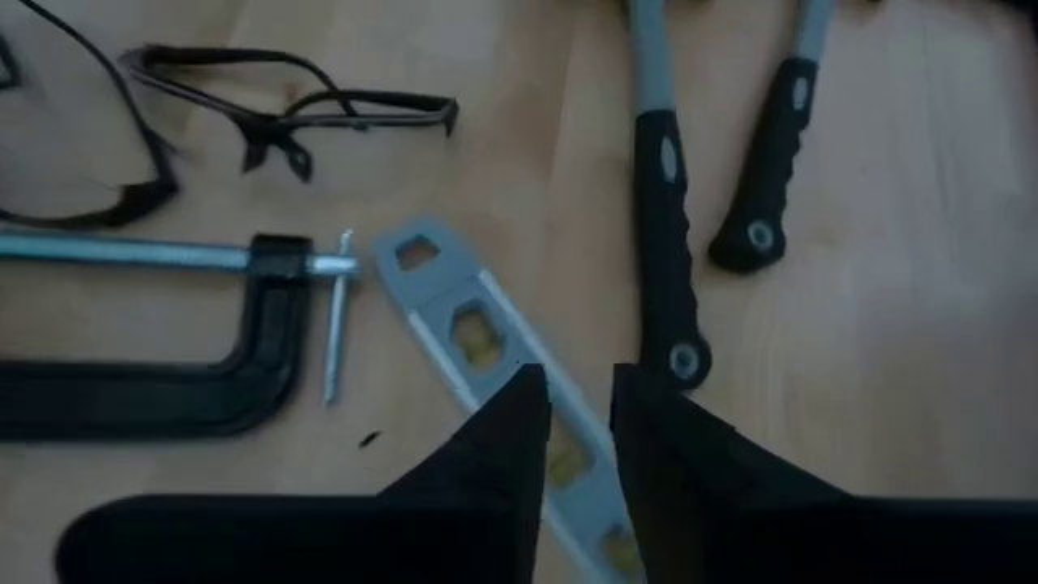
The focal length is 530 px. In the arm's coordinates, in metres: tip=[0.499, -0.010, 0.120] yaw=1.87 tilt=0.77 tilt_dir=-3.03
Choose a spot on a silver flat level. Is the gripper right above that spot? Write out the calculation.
Silver flat level: at (488, 357)
Where the gripper would land: (496, 448)
Error right in the picture ≈ -0.005 m
Error up in the picture ≈ 0.036 m
Picture right, in the arm's axes = (cos(yaw), sin(yaw)) = (cos(1.87), sin(1.87)) = (-0.295, 0.956)
Picture up, in the arm's axes = (-sin(yaw), cos(yaw)) = (-0.956, -0.295)
Move = error right × picture right + error up × picture up = -0.005 × (-0.295, 0.956) + 0.036 × (-0.956, -0.295) = (-0.033, -0.015) m
Goal = tip + move = (0.499, -0.010) + (-0.033, -0.015) = (0.466, -0.025) m
Distance to move = √((-0.033)² + (-0.015)²) = 0.036 m
Lined up (within 0.02 m)? 0.036 ≥ 0.02, so no
